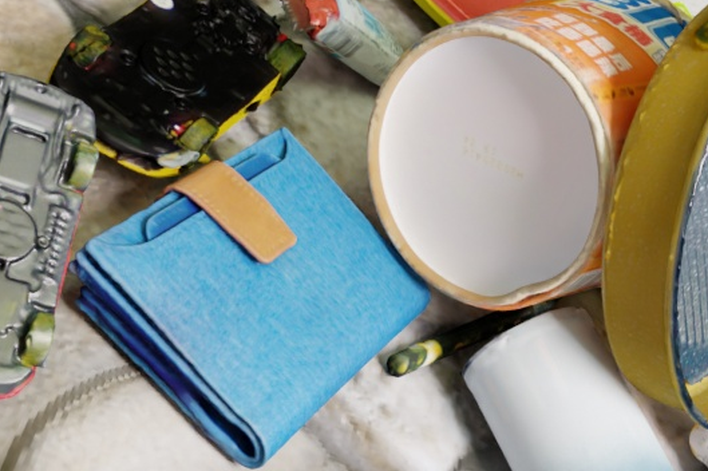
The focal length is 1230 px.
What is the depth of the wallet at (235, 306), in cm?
50.0
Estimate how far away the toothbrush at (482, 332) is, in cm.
60.1
